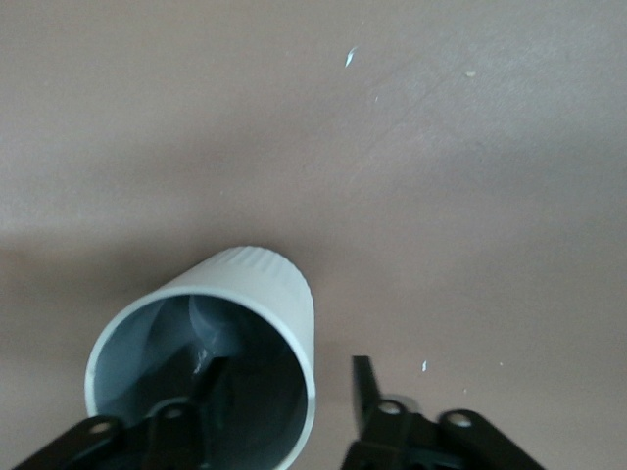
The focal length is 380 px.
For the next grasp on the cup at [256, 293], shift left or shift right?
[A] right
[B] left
[B]
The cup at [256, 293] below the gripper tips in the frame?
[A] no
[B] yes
[A]
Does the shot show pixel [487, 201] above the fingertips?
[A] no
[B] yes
[B]
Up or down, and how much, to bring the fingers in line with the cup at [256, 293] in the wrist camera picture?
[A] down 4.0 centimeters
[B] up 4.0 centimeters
[B]
